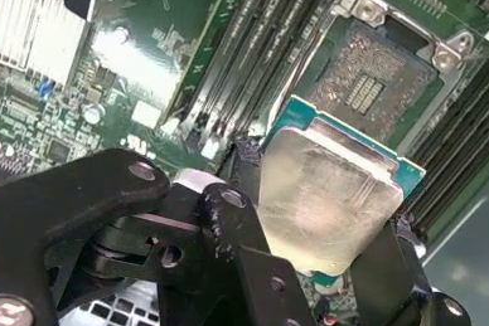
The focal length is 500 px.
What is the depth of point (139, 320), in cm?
34.5
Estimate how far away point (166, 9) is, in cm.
24.0
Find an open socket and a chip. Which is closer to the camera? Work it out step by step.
Open socket: at (381, 73), depth ≈ 25.1 cm
Chip: at (330, 189), depth ≈ 14.2 cm
Depths: 14.2 < 25.1
Closer to the camera: chip
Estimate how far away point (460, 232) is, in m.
0.294
